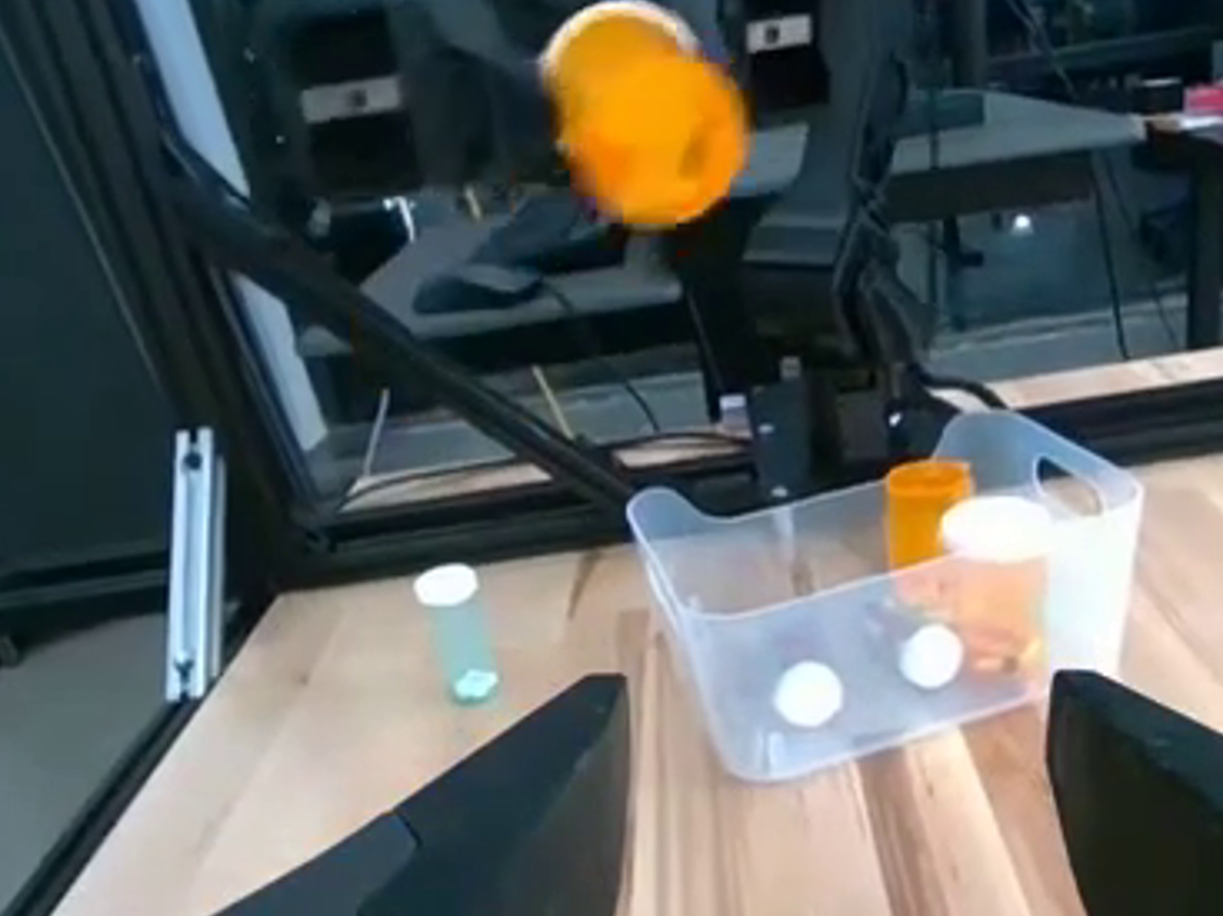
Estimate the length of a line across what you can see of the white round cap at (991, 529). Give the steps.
Physical size ≈ 4.5 cm
Opposite edges: (941, 529), (1054, 529)
Apparent size = 1054 - 941 = 113 px
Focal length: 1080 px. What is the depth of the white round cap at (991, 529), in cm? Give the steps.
Depth = focal length · physical size / apparent size = 1080 · 4.5 / 113 = 43.0 cm
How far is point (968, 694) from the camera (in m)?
0.43
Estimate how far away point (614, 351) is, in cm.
98.6
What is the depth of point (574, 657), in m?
0.53
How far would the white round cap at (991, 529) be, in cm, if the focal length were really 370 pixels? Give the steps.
Depth = focal length · physical size / apparent size = 370 · 4.5 / 113 = 14.7 cm
